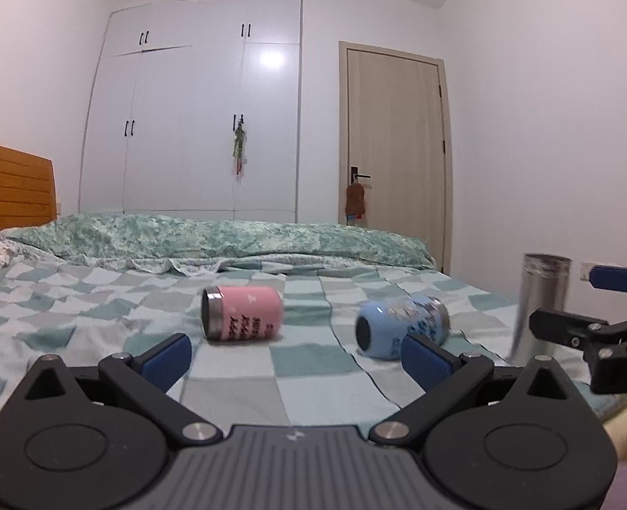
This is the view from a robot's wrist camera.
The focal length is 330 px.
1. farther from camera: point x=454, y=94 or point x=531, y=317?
point x=454, y=94
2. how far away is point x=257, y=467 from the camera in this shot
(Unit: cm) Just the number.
4.7
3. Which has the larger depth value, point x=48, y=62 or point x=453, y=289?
point x=48, y=62
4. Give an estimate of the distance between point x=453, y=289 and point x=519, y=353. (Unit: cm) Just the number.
46.5
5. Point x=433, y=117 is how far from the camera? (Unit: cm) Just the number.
237.1
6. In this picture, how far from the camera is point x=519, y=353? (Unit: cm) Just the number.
32.3
